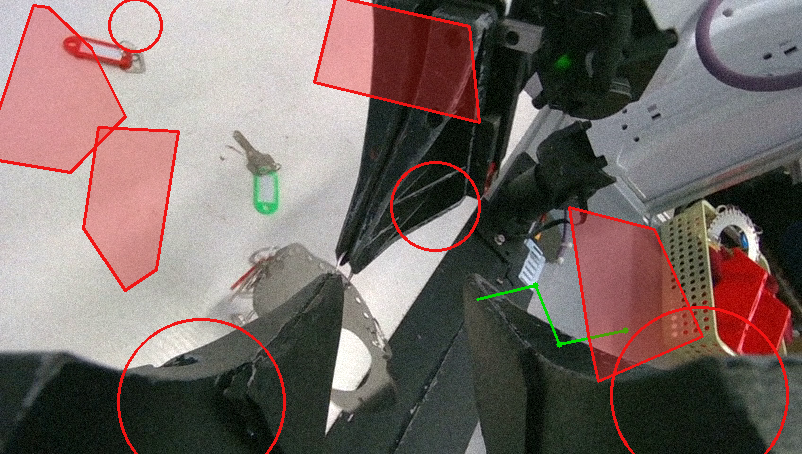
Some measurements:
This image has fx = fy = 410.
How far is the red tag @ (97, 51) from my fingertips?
About 14.7 in.

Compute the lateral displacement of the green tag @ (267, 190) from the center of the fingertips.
Left 5.2 in.

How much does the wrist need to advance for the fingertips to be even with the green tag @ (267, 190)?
About 7.7 in.

